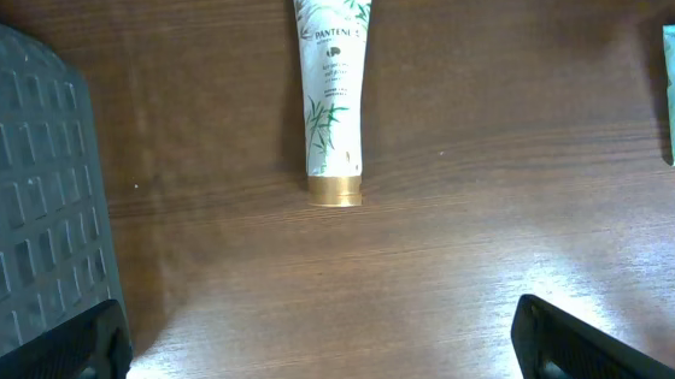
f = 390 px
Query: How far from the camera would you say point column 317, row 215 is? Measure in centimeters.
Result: 38.5 cm.
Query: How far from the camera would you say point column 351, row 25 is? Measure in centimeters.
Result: 32.2 cm.
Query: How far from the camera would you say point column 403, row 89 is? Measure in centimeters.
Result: 36.8 cm.
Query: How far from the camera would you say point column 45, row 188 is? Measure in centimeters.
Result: 26.5 cm.
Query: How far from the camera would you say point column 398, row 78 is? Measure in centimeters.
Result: 36.6 cm.
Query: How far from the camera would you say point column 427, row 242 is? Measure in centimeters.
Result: 39.5 cm.
